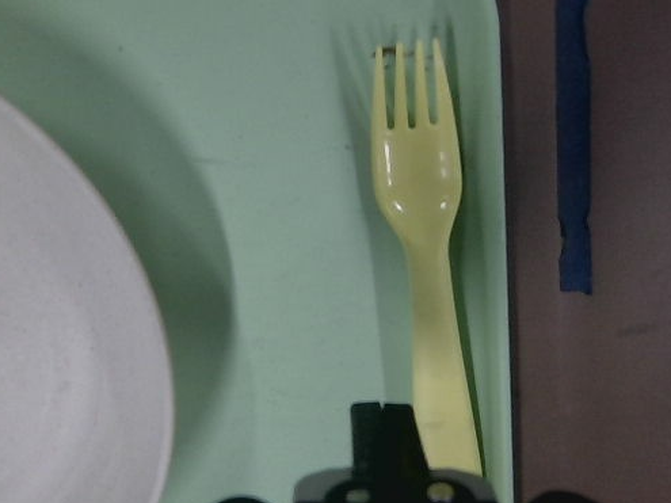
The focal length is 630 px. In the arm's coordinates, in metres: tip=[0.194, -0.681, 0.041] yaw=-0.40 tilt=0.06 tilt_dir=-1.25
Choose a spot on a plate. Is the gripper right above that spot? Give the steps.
Plate: at (35, 385)
Where the gripper would land: (369, 382)
Error right in the image ≈ -0.102 m
Error up in the image ≈ 0.005 m
Image right, in the arm's axes = (cos(yaw), sin(yaw)) = (cos(-0.40), sin(-0.40)) = (0.921, -0.389)
Image up, in the arm's axes = (-sin(yaw), cos(yaw)) = (0.389, 0.921)
Move = error right * image right + error up * image up = -0.102 * (0.921, -0.389) + 0.005 * (0.389, 0.921) = (-0.092, 0.044) m
Target = tip + move = (0.194, -0.681) + (-0.092, 0.044) = (0.102, -0.637) m
Distance to move = sqrt((-0.092)^2 + 0.044^2) = 0.102 m
Lined up (within 0.02 m)? 0.102 >= 0.02, so no
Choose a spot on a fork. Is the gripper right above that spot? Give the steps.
Fork: at (415, 159)
Where the gripper would land: (369, 382)
Error right in the image ≈ 0.013 m
Error up in the image ≈ 0.071 m
Image right, in the arm's axes = (cos(yaw), sin(yaw)) = (cos(-0.40), sin(-0.40)) = (0.921, -0.389)
Image up, in the arm's axes = (-sin(yaw), cos(yaw)) = (0.389, 0.921)
Move = error right * image right + error up * image up = 0.013 * (0.921, -0.389) + 0.071 * (0.389, 0.921) = (0.040, 0.060) m
Target = tip + move = (0.194, -0.681) + (0.040, 0.060) = (0.234, -0.621) m
Distance to move = sqrt(0.040^2 + 0.060^2) = 0.072 m
Lined up (within 0.02 m)? 0.072 >= 0.02, so no
